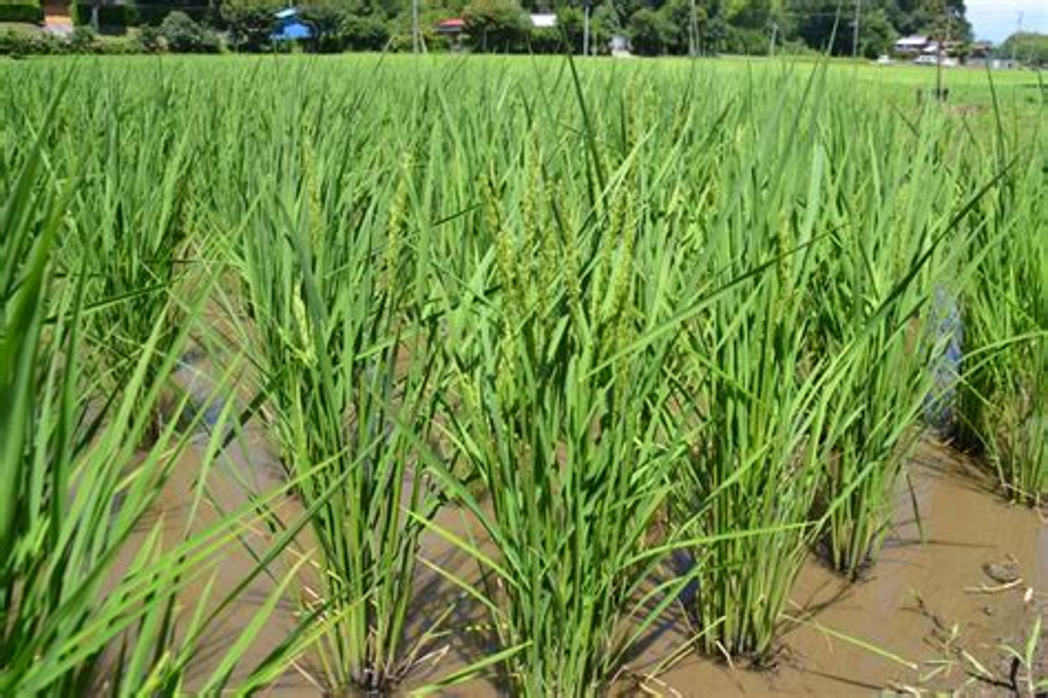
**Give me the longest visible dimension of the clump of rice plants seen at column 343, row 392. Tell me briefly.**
It comes to about 0.85 m.

